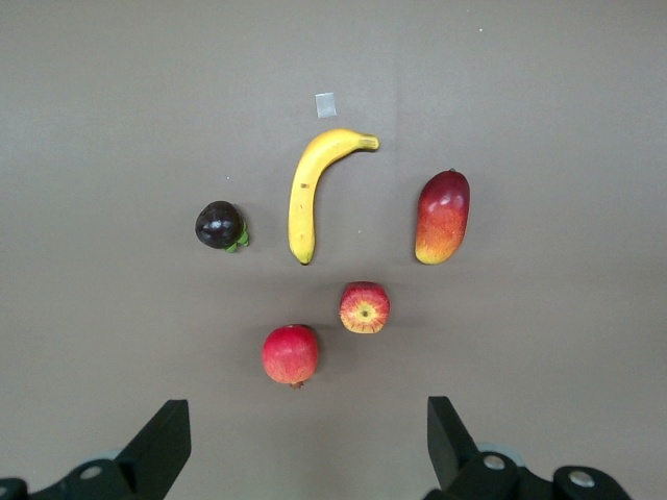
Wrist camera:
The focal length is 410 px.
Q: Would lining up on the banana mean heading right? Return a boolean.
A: True
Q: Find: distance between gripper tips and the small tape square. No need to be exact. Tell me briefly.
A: Estimated at 45 cm.
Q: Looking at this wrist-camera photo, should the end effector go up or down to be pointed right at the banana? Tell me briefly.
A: Up.
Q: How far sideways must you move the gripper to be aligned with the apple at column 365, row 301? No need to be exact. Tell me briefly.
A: Just about 5 cm to the right.
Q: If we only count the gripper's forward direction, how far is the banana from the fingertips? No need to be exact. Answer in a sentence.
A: I'd say 36 cm.
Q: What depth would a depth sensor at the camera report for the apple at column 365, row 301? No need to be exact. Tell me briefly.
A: Somewhere near 51 cm.
